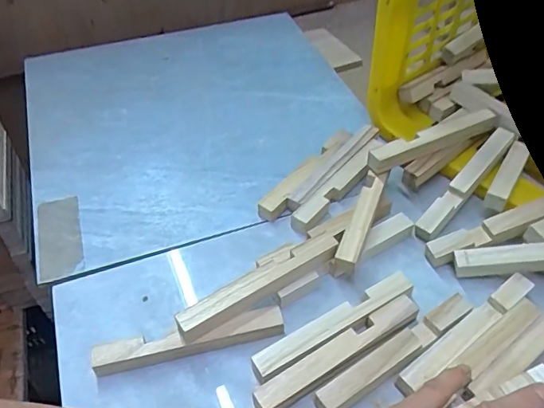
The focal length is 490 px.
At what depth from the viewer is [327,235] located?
1.439 feet

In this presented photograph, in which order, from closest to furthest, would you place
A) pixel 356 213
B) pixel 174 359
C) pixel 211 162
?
pixel 174 359 → pixel 356 213 → pixel 211 162

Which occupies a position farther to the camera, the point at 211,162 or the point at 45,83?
the point at 45,83

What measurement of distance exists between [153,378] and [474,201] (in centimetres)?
35.1

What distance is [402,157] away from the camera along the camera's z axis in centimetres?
48.7

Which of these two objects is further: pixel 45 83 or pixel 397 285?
pixel 45 83

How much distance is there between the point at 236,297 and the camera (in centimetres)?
39.1

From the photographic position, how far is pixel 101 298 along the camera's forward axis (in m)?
0.432

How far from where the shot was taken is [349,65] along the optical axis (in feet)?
2.315

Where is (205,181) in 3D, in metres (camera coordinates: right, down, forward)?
(-0.072, -0.025, 0.535)

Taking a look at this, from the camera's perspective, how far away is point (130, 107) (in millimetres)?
646

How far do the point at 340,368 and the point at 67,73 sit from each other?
0.594 metres

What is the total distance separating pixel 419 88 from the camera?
562mm

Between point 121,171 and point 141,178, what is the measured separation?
0.026 meters

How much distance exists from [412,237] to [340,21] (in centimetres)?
52.6

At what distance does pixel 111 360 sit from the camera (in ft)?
1.223

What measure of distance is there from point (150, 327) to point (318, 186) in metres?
0.213

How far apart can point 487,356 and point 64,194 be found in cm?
43.3

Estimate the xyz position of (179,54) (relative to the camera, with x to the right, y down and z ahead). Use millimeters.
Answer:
(-134, -216, 706)

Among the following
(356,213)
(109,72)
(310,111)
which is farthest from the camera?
(109,72)

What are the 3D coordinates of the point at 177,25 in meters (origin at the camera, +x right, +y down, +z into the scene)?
(-0.160, -0.301, 0.826)

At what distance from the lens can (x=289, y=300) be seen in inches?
16.51

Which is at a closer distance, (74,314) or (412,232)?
(74,314)
